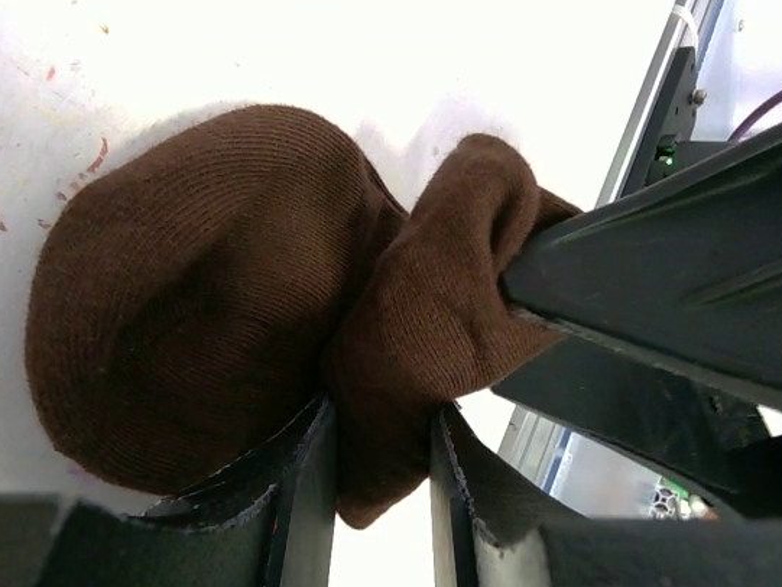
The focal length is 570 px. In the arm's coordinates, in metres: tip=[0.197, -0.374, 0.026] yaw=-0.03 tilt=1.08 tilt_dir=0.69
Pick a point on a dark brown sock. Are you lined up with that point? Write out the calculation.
Dark brown sock: at (195, 350)
Going straight down, the gripper lands at: (329, 388)
Gap right in the picture ≈ -0.045 m
Gap up in the picture ≈ 0.023 m
Picture right, in the arm's axes = (cos(yaw), sin(yaw)) = (cos(-0.03), sin(-0.03)) = (1.000, -0.030)
Picture up, in the arm's axes = (-sin(yaw), cos(yaw)) = (0.030, 1.000)
Move = gap right × picture right + gap up × picture up = -0.045 × (1.000, -0.030) + 0.023 × (0.030, 1.000) = (-0.044, 0.024) m
Target = tip + move = (0.197, -0.374) + (-0.044, 0.024) = (0.153, -0.350) m
Length of the move = √((-0.044)² + 0.024²) = 0.050 m
Lined up (within 0.02 m)? 0.050 ≥ 0.02, so no
